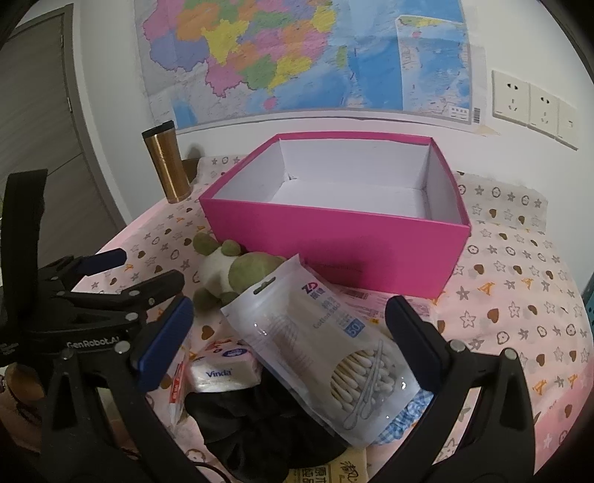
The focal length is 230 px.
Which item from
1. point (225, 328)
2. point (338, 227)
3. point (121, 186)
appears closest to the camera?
point (338, 227)

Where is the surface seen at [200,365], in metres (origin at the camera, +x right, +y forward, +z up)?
(-0.063, 0.136, -0.095)

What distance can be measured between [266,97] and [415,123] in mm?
306

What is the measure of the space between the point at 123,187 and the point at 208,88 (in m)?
0.989

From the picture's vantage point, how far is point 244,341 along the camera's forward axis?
0.538 ft

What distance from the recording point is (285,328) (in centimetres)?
16.2

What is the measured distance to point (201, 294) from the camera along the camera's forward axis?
0.248 m

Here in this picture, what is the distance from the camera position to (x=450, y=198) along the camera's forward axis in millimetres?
207

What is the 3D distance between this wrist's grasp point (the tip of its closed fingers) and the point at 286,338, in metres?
0.049

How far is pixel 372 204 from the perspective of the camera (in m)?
0.357

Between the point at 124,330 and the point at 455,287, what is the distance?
1.007 ft

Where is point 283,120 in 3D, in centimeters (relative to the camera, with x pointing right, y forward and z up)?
(-1.0, 44.6, 24.1)

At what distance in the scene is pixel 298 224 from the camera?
22.2 centimetres

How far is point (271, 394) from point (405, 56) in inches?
18.68

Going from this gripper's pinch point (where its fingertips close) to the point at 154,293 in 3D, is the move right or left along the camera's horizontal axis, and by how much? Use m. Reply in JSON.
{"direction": "left", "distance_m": 0.086}

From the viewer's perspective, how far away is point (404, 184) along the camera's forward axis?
0.376m

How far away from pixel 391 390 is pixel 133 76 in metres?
1.027

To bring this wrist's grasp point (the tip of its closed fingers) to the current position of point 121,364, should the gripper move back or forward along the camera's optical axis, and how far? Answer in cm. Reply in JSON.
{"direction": "back", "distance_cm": 7.7}

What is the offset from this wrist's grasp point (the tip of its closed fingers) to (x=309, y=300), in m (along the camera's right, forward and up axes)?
(0.016, 0.047, -0.017)

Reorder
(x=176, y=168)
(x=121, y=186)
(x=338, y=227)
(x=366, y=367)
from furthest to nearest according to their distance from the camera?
(x=121, y=186) > (x=176, y=168) > (x=338, y=227) > (x=366, y=367)

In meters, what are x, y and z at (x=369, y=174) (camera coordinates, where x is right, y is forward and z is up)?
(0.149, 0.394, 0.109)

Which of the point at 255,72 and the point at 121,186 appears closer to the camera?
the point at 255,72

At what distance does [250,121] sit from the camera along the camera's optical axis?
48.2 cm

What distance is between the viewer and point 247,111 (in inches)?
18.43

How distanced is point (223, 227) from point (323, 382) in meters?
0.208

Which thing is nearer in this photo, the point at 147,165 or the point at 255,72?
the point at 255,72

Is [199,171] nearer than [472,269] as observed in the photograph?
No
